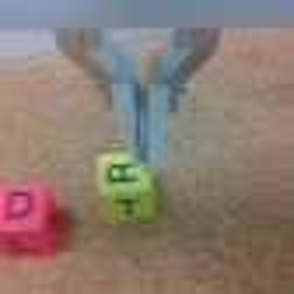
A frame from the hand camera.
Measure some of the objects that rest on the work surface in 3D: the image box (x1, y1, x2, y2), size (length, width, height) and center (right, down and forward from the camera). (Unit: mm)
yellow-green letter block: [98, 154, 154, 224]; [36, 33, 36]; [-14, 29, 255] mm

